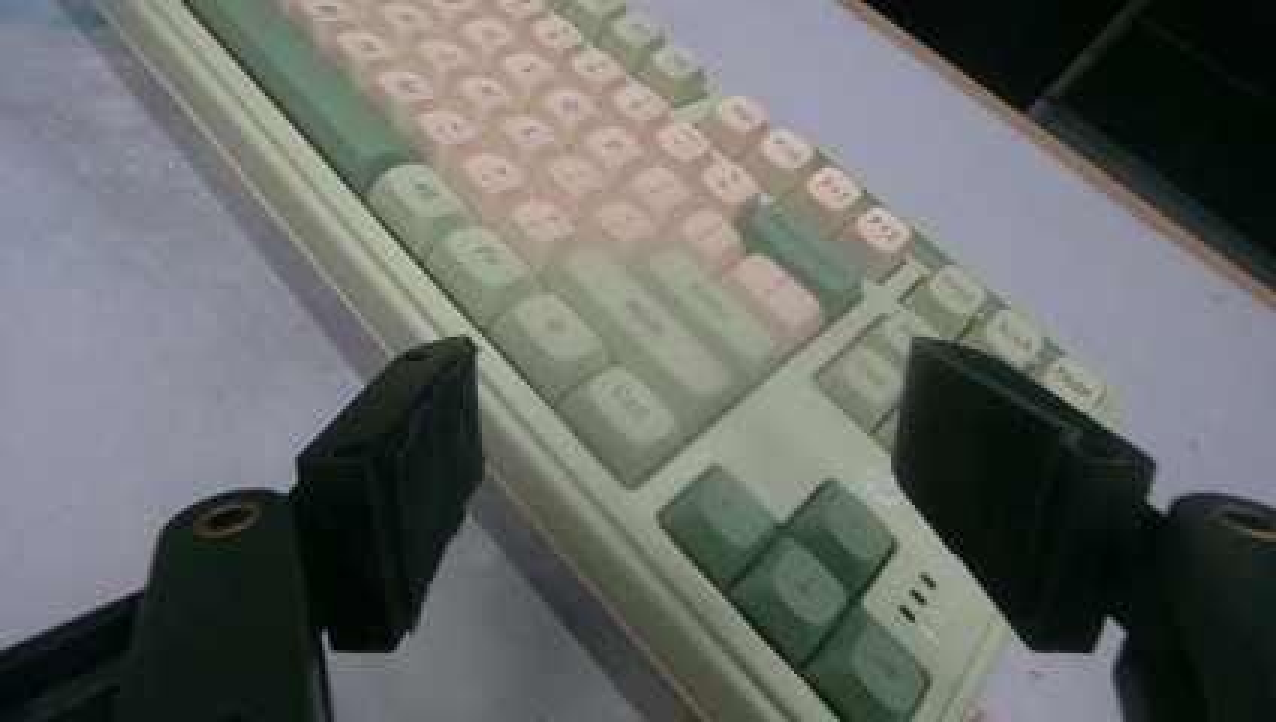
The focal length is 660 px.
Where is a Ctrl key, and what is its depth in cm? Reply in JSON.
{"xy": [612, 413], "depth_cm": 13.2}
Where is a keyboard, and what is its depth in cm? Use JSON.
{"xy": [552, 203], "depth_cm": 16.8}
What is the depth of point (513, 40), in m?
0.198
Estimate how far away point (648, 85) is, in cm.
21.1
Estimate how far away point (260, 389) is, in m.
0.141
